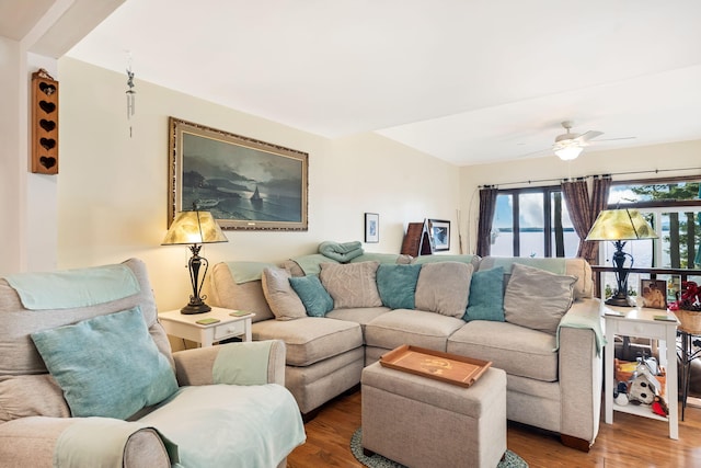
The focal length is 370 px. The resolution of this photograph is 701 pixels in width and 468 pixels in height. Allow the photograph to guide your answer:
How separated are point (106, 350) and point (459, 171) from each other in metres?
6.66

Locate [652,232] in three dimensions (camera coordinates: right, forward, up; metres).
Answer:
(2.01, 2.43, 0.01)

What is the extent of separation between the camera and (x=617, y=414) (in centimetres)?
242

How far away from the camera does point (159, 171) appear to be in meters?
2.60

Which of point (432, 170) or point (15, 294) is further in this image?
point (432, 170)

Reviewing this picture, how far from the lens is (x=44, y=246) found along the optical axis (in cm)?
190

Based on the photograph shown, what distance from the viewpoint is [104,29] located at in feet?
6.39

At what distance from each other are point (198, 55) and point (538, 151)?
5.25m

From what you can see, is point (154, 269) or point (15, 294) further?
point (154, 269)

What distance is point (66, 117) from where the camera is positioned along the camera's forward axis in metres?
2.15

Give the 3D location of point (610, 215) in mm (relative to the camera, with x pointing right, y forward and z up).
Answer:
(1834, 2578, 131)

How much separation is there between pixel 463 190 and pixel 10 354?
6817mm

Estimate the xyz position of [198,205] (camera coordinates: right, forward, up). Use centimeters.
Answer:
(-117, 282, 22)

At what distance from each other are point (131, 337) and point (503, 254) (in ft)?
20.7

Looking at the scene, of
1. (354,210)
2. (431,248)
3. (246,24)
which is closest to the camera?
(246,24)

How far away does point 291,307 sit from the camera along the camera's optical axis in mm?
2785

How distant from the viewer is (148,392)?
146cm

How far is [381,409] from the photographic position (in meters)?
1.87

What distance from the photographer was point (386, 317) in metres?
2.86

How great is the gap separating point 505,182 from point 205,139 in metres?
5.44

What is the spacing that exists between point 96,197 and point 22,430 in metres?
1.59

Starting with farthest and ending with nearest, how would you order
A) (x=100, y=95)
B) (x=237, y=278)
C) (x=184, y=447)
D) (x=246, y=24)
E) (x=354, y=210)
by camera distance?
(x=354, y=210)
(x=237, y=278)
(x=100, y=95)
(x=246, y=24)
(x=184, y=447)

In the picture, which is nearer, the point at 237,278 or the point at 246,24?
the point at 246,24
